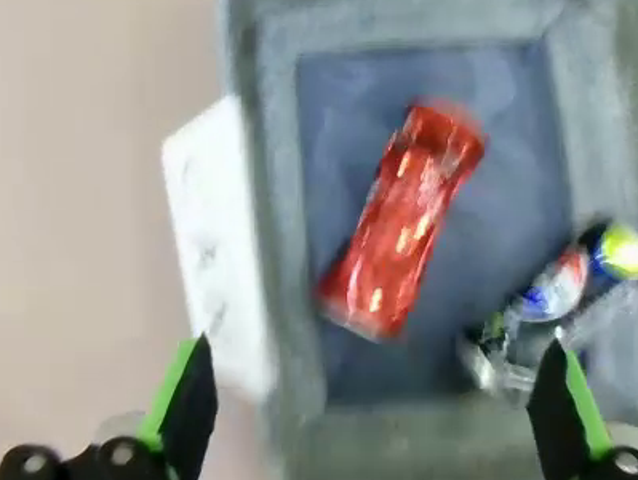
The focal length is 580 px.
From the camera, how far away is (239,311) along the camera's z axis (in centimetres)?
24.6

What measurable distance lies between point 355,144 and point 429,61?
0.07 metres

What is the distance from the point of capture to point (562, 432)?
0.11 m

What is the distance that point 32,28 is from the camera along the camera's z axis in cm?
34.7

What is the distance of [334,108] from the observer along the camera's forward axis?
32.8cm

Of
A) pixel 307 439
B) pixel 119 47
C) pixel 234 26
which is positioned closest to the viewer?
pixel 234 26

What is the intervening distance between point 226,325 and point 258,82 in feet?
0.45

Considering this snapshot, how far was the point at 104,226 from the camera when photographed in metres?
0.34

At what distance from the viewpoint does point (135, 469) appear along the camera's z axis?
0.10 m

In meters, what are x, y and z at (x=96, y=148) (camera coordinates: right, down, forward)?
(-0.140, -0.057, 0.343)

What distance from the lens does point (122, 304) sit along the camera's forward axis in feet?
1.12

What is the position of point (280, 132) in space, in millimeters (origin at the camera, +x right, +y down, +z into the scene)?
(-22, -61, 323)

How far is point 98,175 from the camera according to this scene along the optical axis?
34.2cm

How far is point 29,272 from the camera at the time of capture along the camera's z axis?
344 mm

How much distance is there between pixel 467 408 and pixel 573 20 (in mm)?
241

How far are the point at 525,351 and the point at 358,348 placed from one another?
0.310 feet

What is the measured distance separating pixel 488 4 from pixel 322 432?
0.26m

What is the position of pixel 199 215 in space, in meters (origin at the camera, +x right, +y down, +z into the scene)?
(-0.058, -0.012, 0.276)

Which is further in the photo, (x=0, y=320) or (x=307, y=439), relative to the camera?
(x=0, y=320)

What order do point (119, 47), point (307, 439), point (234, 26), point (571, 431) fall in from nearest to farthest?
point (571, 431)
point (234, 26)
point (307, 439)
point (119, 47)

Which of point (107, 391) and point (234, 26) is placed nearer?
point (234, 26)

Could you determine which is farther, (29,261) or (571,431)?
(29,261)

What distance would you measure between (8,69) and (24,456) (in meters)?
0.34
